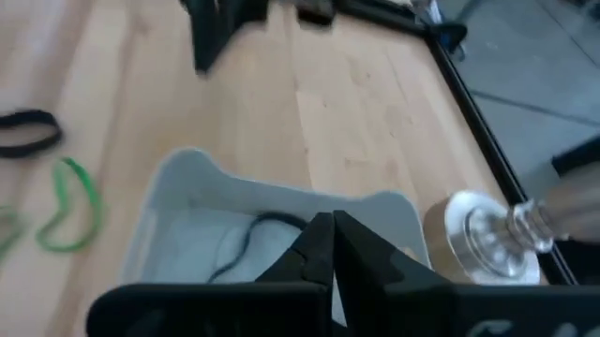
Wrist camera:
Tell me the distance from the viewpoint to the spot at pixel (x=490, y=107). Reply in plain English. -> That's 2.398 m.
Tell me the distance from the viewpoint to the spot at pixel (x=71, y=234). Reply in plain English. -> That's 0.216 m.
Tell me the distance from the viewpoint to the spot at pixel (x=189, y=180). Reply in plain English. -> That's 0.218 m.
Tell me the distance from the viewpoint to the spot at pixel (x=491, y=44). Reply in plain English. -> That's 2.991 m.
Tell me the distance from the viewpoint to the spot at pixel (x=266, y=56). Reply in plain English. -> That's 0.391 m.
